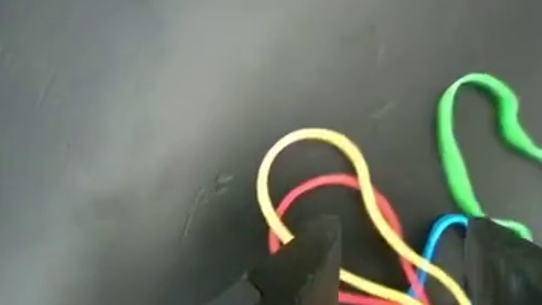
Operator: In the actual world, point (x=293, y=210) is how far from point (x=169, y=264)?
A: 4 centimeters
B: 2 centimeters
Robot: A: 4 centimeters
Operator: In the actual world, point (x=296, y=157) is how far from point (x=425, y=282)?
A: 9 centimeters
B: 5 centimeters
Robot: B: 5 centimeters
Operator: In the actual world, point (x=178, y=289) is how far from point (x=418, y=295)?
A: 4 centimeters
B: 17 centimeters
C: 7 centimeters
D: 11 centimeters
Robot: C: 7 centimeters
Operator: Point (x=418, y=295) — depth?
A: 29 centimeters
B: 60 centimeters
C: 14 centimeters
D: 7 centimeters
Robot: C: 14 centimeters
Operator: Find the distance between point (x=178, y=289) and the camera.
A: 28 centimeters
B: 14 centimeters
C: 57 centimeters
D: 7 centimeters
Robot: B: 14 centimeters
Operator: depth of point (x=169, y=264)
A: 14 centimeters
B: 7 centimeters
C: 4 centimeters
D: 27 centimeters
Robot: A: 14 centimeters
